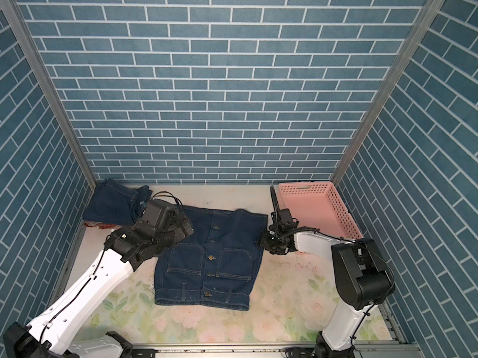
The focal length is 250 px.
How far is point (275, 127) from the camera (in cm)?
103.0
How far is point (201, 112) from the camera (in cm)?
98.5
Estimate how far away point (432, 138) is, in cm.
73.4
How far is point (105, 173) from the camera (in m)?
1.23
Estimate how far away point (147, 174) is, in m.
1.24
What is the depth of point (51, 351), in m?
0.39
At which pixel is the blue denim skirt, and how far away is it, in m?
(112, 202), 1.060 m
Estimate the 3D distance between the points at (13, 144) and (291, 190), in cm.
106.9
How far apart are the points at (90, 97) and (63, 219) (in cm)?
48.9
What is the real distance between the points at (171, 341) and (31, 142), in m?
0.79
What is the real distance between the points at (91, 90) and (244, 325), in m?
0.99
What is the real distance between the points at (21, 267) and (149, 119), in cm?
68.0
